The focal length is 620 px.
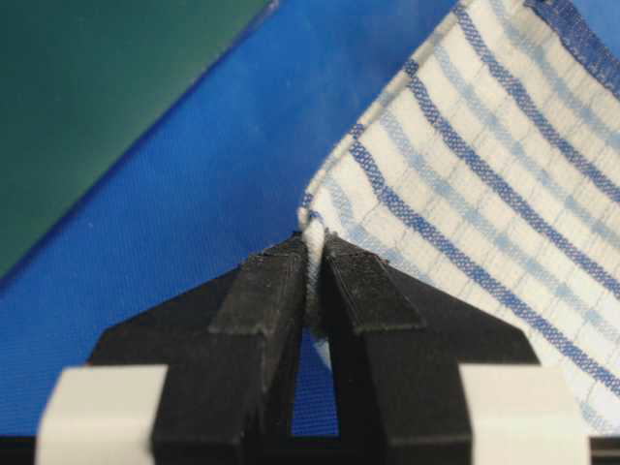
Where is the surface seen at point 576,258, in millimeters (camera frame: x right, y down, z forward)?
(99, 11, 218)

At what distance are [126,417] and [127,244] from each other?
0.170m

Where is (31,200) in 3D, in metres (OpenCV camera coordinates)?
(-0.102, -0.011, 0.235)

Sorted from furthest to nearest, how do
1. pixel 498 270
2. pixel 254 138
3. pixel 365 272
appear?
pixel 254 138 > pixel 498 270 > pixel 365 272

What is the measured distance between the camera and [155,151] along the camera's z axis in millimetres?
244

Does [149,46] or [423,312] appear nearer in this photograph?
[423,312]

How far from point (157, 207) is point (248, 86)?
0.064 meters

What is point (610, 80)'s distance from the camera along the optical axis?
0.769 feet

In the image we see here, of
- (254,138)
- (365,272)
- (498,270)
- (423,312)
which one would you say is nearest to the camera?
(423,312)

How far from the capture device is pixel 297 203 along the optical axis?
0.235m

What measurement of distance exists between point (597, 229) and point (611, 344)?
42 mm

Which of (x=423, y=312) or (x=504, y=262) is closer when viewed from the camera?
(x=423, y=312)

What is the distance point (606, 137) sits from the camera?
9.16 inches

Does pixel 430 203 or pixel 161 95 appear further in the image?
pixel 161 95

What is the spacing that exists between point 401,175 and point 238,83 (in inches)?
3.47

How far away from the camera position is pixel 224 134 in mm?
247

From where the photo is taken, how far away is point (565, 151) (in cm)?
23.1

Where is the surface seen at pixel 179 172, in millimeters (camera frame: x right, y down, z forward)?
(-47, -22, 241)

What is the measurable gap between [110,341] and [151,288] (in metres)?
0.146

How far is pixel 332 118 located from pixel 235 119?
3.9cm

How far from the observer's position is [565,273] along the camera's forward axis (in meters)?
0.215

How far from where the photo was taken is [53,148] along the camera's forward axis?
0.802ft

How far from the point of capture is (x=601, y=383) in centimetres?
20.3
